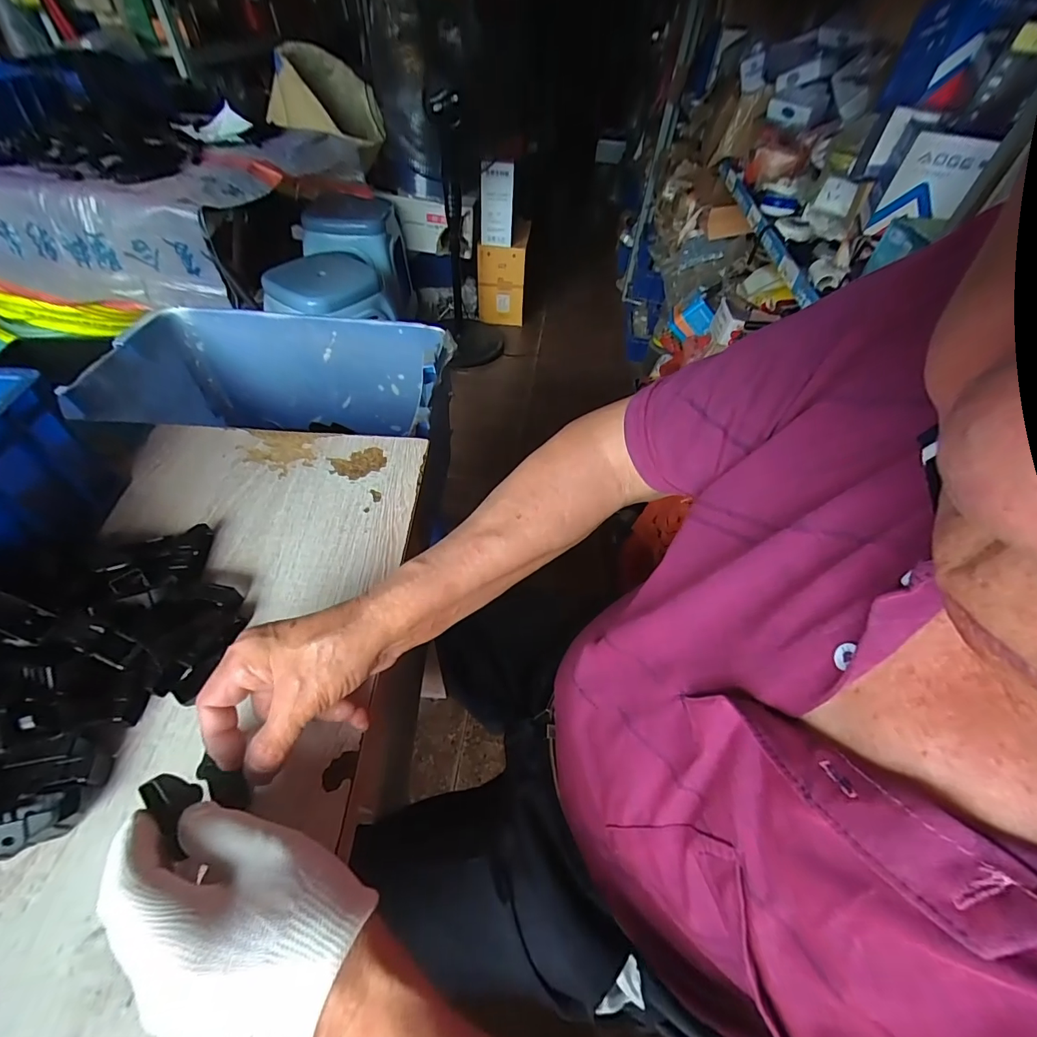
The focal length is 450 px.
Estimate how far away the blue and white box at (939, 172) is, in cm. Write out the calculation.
Opposite edges: (864, 232), (998, 141)
Physical size ≈ 19.5 cm
Apparent size = √((998 - 864)² + (232 - 141)²) = 162 px
Distance from the camera = focal length × physical size / apparent size = 450 × 19.5 / 162 = 54.2 cm
